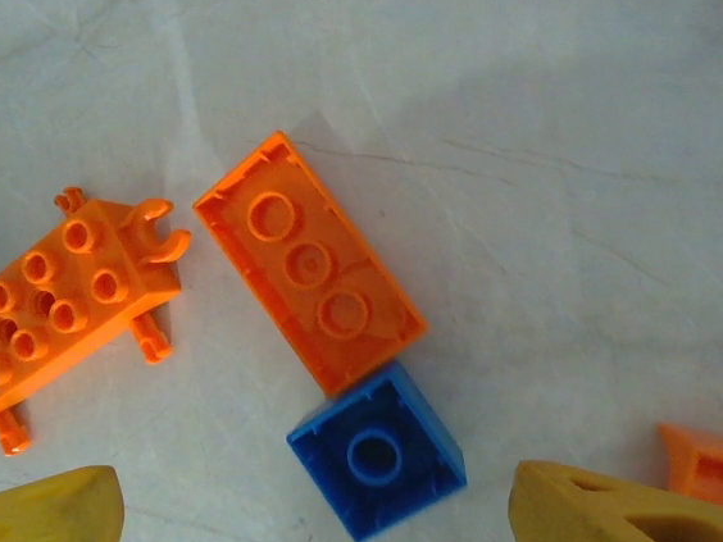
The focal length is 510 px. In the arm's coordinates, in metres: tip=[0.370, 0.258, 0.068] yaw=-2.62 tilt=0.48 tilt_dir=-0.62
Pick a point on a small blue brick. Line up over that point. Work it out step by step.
Small blue brick: pixel (377, 451)
Spot straight below the gripper: (342, 442)
Error right in the picture ≈ 0.009 m
Error up in the picture ≈ -0.003 m
Picture right, in the arm's axes = (cos(yaw), sin(yaw)) = (cos(-2.62), sin(-2.62)) = (-0.867, -0.498)
Picture up, in the arm's axes = (-sin(yaw), cos(yaw)) = (0.498, -0.867)
Move = error right · picture right + error up · picture up = 0.009 · (-0.867, -0.498) + (-0.003) · (0.498, -0.867) = (-0.009, -0.002) m
Goal = tip + move = (0.370, 0.258) + (-0.009, -0.002) = (0.361, 0.256) m
Length of the move = √((-0.009)² + (-0.002)²) = 0.009 m
Lined up already (within 0.02 m)? 0.009 < 0.02, so yes
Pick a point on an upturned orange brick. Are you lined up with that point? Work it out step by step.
Upturned orange brick: pixel (309, 296)
Spot straight below the gripper: (342, 442)
Error right in the picture ≈ -0.010 m
Error up in the picture ≈ 0.035 m
Picture right, in the arm's axes = (cos(yaw), sin(yaw)) = (cos(-2.62), sin(-2.62)) = (-0.867, -0.498)
Picture up, in the arm's axes = (-sin(yaw), cos(yaw)) = (0.498, -0.867)
Move = error right · picture right + error up · picture up = -0.010 · (-0.867, -0.498) + 0.035 · (0.498, -0.867) = (0.026, -0.025) m
Goal = tip + move = (0.370, 0.258) + (0.026, -0.025) = (0.396, 0.233) m
Length of the move = √(0.026² + (-0.025)²) = 0.036 m
Lined up (within 0.02 m)? 0.036 ≥ 0.02, so no
